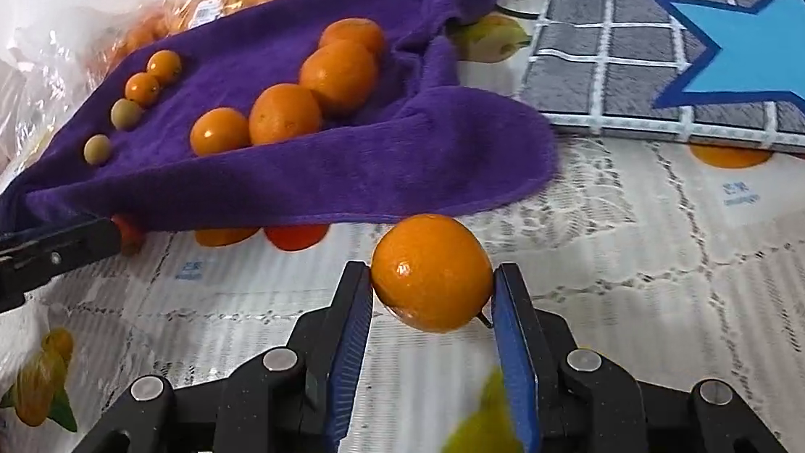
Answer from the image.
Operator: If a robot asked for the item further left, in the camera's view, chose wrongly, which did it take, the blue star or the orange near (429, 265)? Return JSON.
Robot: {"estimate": "the blue star"}
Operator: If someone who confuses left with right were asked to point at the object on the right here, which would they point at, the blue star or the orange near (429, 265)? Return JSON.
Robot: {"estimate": "the orange"}
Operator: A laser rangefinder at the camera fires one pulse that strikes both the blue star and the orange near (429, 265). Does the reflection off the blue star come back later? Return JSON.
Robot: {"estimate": "yes"}
